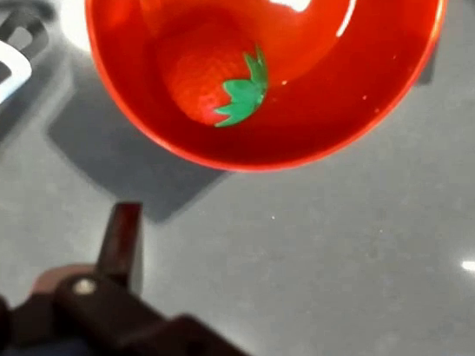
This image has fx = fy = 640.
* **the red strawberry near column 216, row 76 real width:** 4 centimeters.
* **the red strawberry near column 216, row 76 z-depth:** 25 centimeters.
